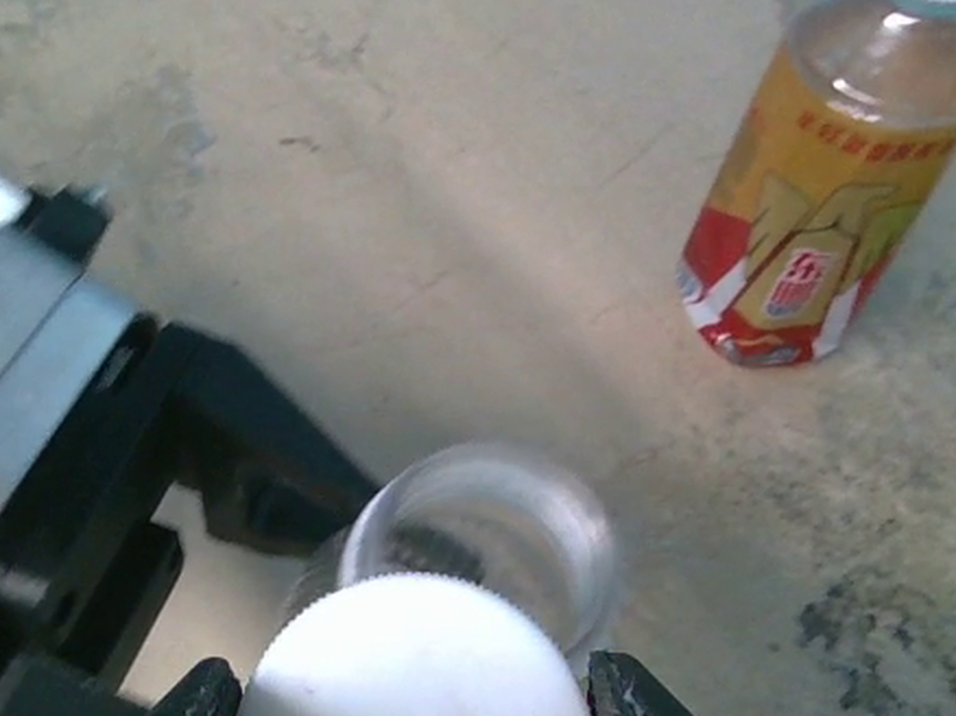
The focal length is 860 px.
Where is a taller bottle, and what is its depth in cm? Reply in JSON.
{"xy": [880, 75], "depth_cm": 25.3}
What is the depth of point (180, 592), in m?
0.327
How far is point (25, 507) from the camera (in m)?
0.159
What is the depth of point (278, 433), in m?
0.185
